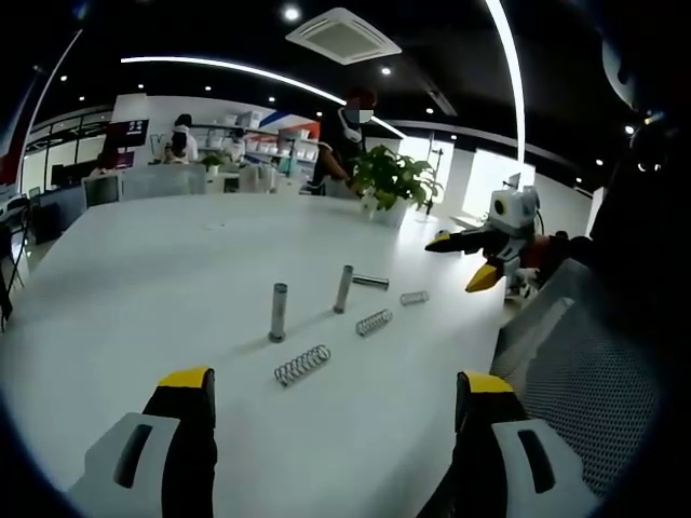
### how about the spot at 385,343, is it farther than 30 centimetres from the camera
No

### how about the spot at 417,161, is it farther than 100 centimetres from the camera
No

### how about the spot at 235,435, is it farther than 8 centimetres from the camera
Yes

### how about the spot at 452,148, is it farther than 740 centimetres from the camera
No

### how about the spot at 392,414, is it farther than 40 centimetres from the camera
No

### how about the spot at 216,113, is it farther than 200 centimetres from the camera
Yes

